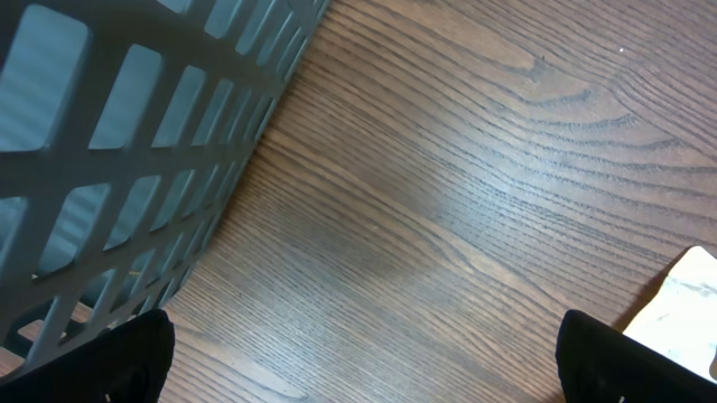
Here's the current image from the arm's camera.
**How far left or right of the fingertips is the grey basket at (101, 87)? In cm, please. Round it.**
5 cm to the left

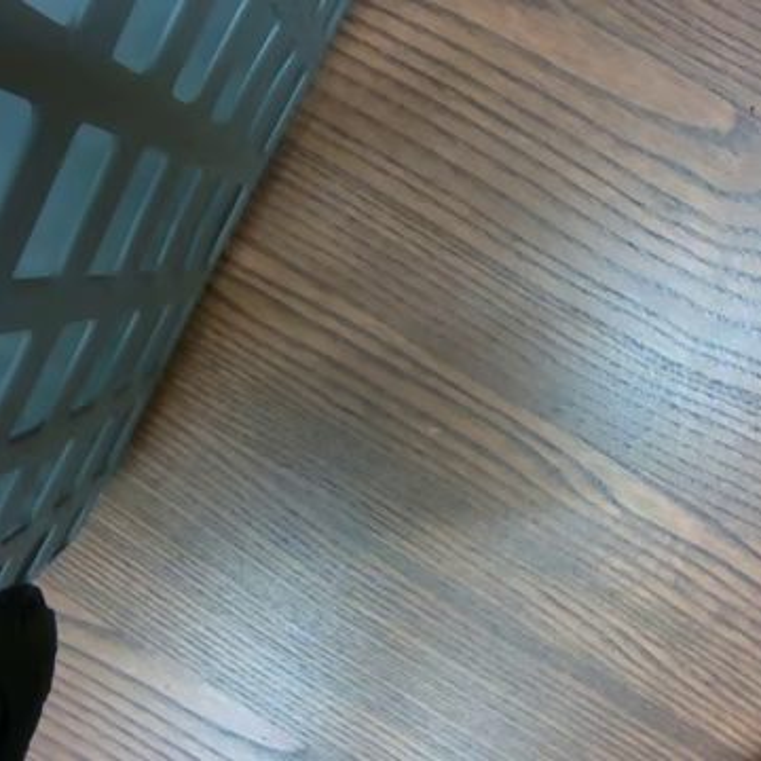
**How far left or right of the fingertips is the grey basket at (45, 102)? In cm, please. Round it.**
5 cm to the left

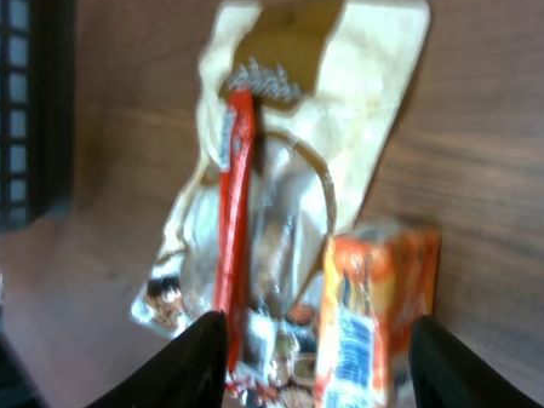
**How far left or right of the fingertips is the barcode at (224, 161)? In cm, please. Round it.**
5 cm to the left

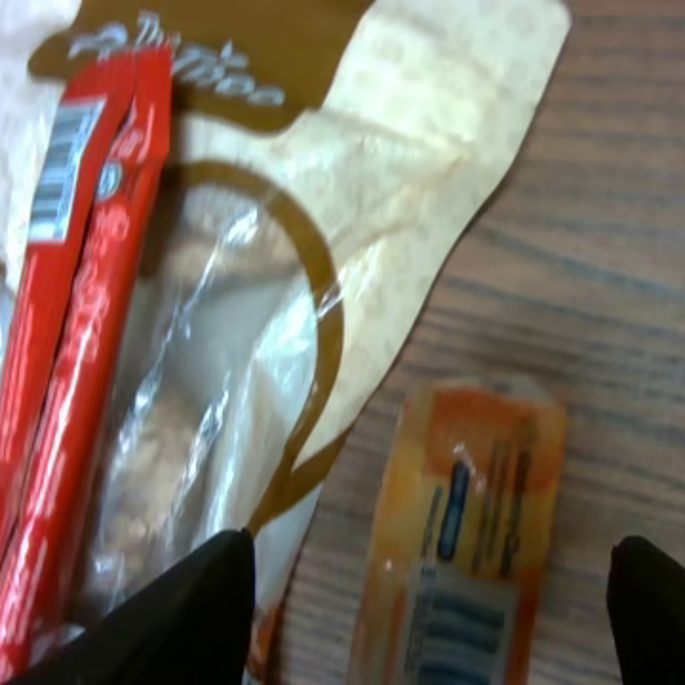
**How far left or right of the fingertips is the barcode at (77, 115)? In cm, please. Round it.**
8 cm to the left

